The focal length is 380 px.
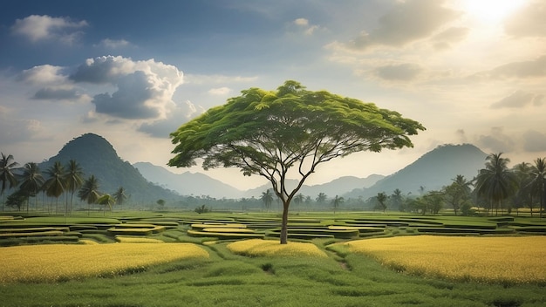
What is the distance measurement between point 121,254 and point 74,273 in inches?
250

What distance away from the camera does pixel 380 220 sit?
233ft

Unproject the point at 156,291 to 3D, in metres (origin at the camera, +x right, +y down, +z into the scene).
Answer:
(-5.58, 6.62, 18.33)

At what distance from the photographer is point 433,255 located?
2675 cm

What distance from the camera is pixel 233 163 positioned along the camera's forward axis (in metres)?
37.7

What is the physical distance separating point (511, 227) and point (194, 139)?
5181 cm

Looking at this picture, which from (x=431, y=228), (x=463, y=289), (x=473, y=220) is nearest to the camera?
(x=463, y=289)

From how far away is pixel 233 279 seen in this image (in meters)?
20.9

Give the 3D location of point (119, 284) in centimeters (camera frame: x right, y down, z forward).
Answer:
(-805, 691, 2014)

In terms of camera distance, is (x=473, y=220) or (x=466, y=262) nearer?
(x=466, y=262)

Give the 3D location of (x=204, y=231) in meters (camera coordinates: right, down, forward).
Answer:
(-8.26, 9.41, 46.16)

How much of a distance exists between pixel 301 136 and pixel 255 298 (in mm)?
16178

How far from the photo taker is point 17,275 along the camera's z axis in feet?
67.7

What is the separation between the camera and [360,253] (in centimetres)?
3014

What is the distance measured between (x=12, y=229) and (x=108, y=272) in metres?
32.5

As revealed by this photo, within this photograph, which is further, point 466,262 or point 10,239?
point 10,239

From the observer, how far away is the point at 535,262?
75.3 feet

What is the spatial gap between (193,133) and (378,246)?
18771 mm

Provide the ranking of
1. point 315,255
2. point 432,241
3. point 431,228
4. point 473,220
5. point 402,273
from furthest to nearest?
point 473,220, point 431,228, point 432,241, point 315,255, point 402,273

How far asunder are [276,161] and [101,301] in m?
21.1

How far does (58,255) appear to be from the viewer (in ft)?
90.0

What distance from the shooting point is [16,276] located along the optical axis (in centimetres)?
2039

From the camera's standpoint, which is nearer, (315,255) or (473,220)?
(315,255)
